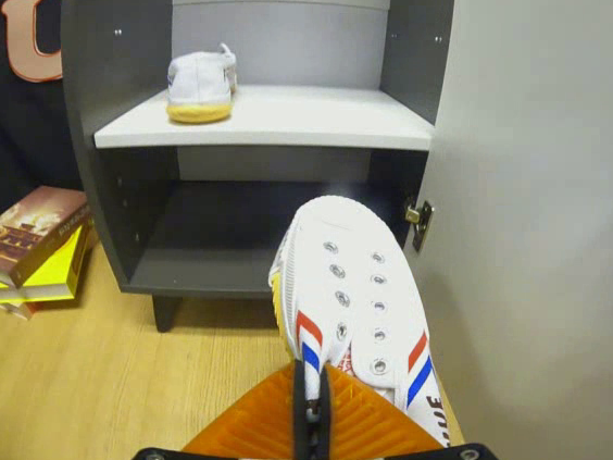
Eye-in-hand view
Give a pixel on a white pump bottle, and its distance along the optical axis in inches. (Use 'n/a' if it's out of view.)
n/a
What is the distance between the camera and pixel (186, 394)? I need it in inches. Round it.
14 inches.
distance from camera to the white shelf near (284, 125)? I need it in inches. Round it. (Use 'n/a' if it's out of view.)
12 inches.
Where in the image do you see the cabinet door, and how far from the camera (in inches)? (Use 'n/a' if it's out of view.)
(588, 194), 6 inches
